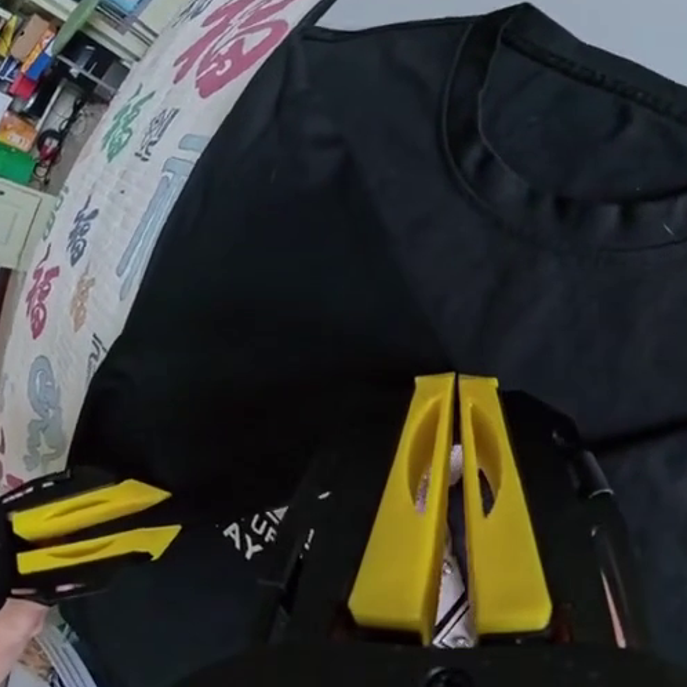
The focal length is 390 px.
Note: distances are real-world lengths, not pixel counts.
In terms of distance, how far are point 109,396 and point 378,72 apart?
0.45 metres

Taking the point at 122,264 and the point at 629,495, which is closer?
the point at 629,495

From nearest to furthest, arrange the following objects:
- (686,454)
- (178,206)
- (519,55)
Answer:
(686,454), (519,55), (178,206)

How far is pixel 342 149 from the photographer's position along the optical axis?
0.34 meters

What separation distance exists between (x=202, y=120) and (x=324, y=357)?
0.42 m

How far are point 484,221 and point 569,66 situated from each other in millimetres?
160

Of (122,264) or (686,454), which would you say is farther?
(122,264)

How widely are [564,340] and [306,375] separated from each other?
0.20m

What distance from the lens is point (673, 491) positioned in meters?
0.17

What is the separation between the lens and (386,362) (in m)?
0.28

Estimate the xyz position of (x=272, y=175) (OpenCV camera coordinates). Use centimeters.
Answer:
(-7.6, -16.5, 37.8)

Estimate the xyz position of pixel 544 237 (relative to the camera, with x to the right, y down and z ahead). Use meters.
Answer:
(0.131, -0.076, 0.236)

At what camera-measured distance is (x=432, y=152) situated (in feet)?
0.95

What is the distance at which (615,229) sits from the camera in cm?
21.0

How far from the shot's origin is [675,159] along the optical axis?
0.19m

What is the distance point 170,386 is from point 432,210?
11.95 inches

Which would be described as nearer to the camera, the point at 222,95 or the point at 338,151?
the point at 338,151

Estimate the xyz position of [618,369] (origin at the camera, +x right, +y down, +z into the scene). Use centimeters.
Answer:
(17.0, 1.2, 20.1)

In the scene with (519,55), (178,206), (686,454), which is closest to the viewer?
(686,454)

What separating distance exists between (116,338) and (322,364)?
329 mm

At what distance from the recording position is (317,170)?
13.68 inches

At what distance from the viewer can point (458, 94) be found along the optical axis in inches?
11.14

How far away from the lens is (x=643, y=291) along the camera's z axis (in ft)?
0.65
